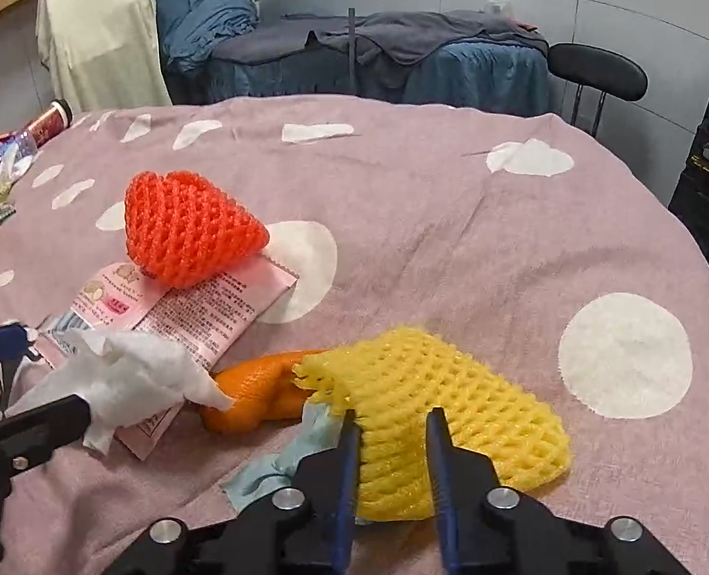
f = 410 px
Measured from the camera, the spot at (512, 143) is 29 cm away.
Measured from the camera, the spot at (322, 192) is 27 cm away.
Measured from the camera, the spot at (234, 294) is 21 cm away.
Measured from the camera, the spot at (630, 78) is 81 cm away.
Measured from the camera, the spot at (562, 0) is 93 cm away.
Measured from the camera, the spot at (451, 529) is 7 cm away.
